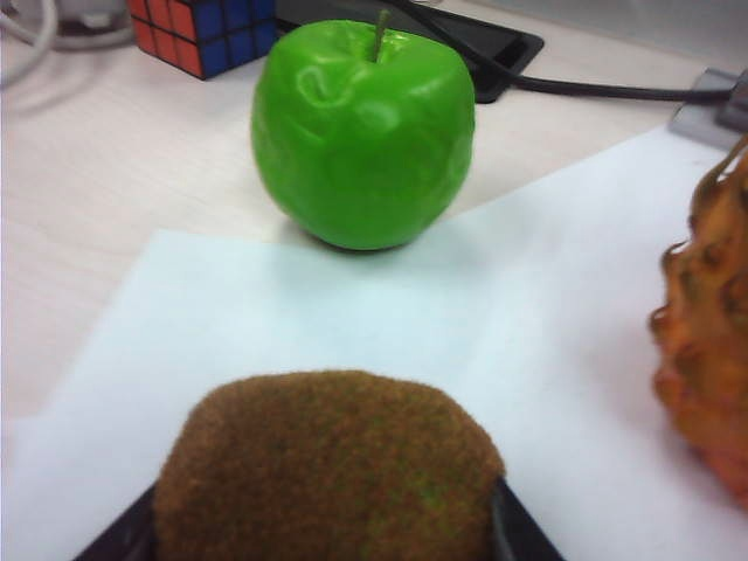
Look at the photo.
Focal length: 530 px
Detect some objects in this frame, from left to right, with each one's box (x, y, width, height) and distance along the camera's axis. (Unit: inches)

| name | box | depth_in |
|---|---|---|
| white cable | [0, 0, 58, 89] | 10.2 |
| white cable | [0, 14, 133, 36] | 12.1 |
| white paper sheet | [2, 130, 746, 431] | 7.4 |
| rubik's cube | [127, 0, 150, 79] | 10.9 |
| green apple | [251, 20, 224, 229] | 6.1 |
| black cable | [381, 0, 351, 104] | 12.0 |
| orange spiky fruit | [650, 136, 98, 372] | 5.0 |

